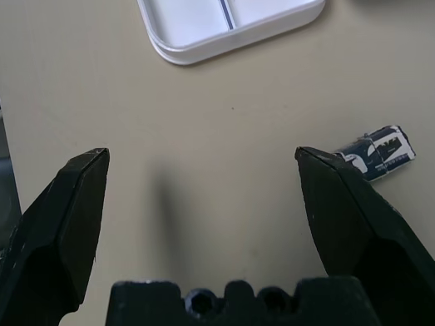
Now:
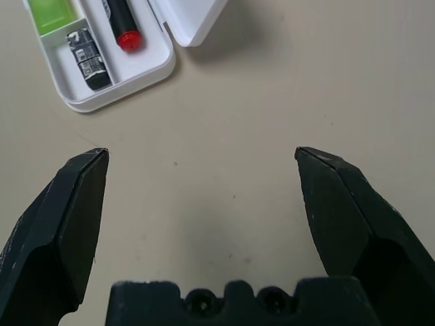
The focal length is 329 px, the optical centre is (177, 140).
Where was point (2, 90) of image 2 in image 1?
[64, 21]
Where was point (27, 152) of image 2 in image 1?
[98, 114]
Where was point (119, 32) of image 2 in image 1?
out of view
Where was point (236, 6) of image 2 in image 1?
out of view
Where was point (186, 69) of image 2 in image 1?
[341, 9]
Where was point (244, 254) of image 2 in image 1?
hidden
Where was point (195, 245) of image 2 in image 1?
hidden
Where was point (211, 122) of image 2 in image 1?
[374, 100]
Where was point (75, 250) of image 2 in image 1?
on the gripper
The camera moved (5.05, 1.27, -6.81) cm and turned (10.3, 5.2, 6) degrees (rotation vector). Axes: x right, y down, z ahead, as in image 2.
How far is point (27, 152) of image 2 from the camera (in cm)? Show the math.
Same point in image 1: (98, 114)
Lens distortion: small
Corrected for the turn = (98, 114) rotated by (-10.3, -5.2, -6) degrees = (66, 184)
Shift in x = 66 - 27 = 39 px
Pixels from centre = 66 - 177 = -111 px
Depth = (focal length * move right - pixels from centre * move ahead) / shift = (329 * 5.05 - (-111) * (-6.81)) / 39 = (1661.45 - 755.91) / 39 = 905.54 / 39 = 23.2 cm
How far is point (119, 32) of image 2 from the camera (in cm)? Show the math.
Same point in image 1: out of view, so can't triangulate
Estimated depth ≈ 23.2 cm
